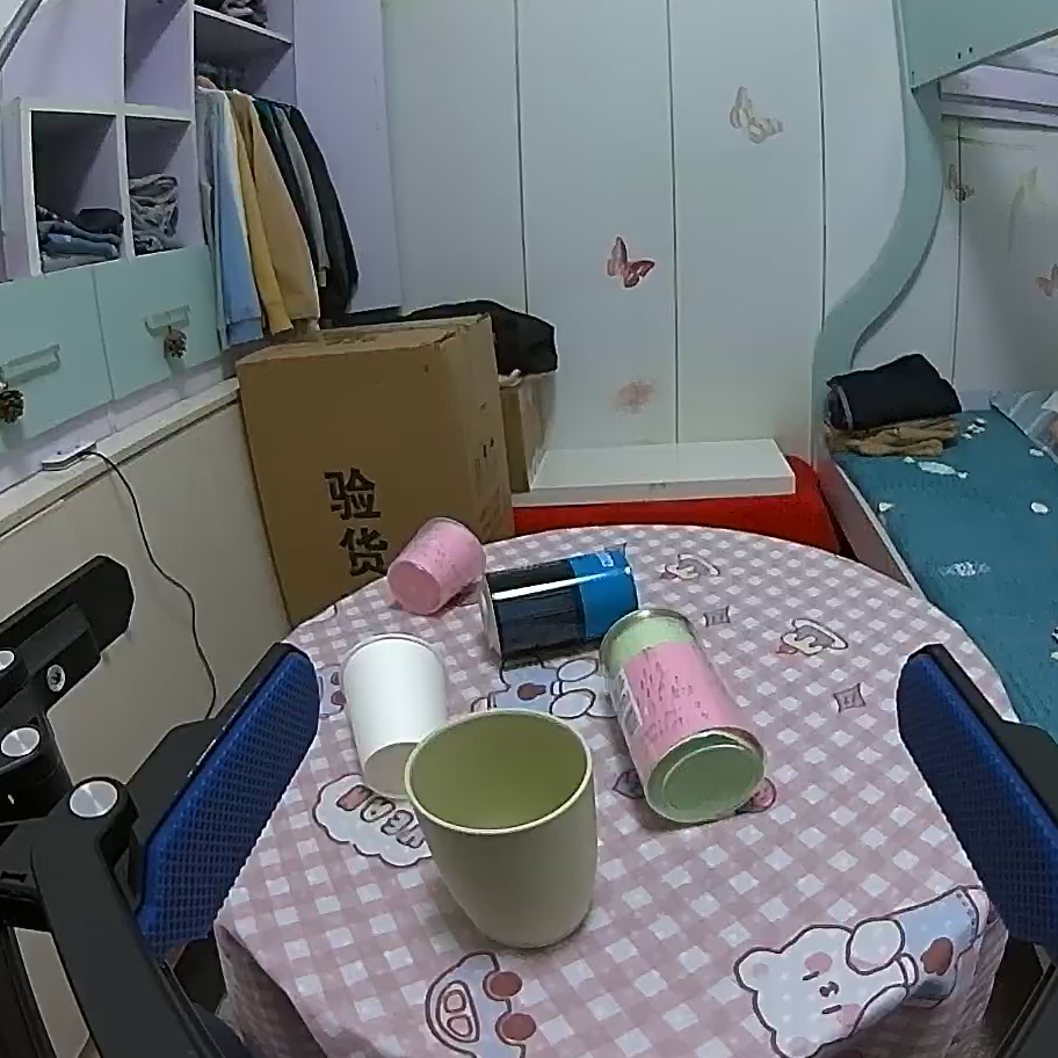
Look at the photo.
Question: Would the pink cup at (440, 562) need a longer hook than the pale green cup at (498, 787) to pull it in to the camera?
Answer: Yes

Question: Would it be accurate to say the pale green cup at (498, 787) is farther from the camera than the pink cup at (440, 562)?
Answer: No

